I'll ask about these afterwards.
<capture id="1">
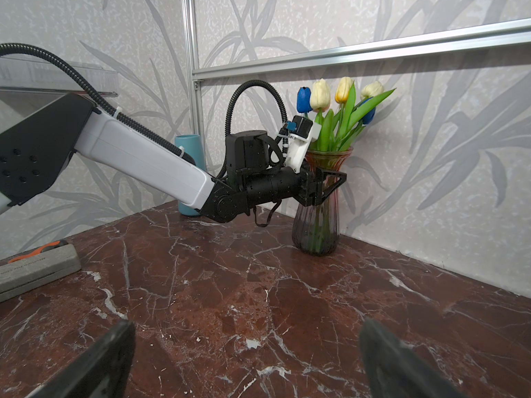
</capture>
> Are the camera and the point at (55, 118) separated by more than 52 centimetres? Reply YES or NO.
NO
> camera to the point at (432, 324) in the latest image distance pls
~37.4 centimetres
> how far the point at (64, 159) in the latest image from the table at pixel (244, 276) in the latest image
~33.7 centimetres
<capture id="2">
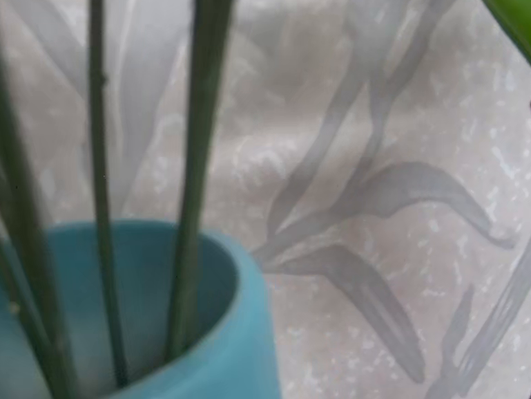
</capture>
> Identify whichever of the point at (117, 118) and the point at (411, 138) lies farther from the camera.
the point at (411, 138)
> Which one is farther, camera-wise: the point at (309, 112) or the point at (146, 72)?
the point at (309, 112)
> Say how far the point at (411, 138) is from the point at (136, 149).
~15.6 centimetres
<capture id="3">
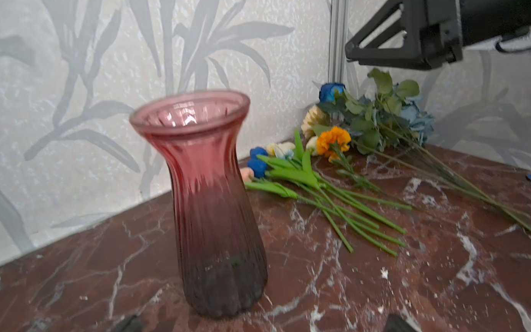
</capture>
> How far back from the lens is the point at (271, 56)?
~66.2 centimetres
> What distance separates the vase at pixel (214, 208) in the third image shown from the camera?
~23.8 centimetres
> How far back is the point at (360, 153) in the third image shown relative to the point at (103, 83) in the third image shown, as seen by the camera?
~15.6 centimetres
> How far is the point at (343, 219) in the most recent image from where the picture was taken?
~41.6 centimetres
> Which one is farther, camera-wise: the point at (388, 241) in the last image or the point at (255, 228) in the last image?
the point at (388, 241) in the last image
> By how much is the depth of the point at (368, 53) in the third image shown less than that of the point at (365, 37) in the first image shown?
23.4 centimetres
